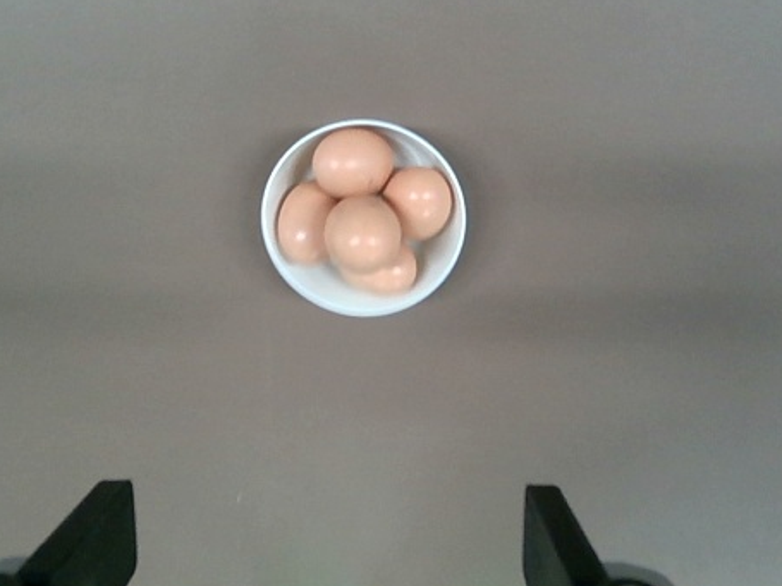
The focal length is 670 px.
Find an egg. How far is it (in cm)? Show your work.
Pixel: (353, 158)
Endpoints: (313, 162), (392, 162)
Size in pixels = 392 − 313 = 79 px
Actual size ≈ 4.5 cm
Depth = focal length × actual size ÷ size in pixels = 670 × 4.5 ÷ 79 = 38.2 cm
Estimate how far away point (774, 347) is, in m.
0.46
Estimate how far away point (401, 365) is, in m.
0.48
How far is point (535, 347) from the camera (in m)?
0.47
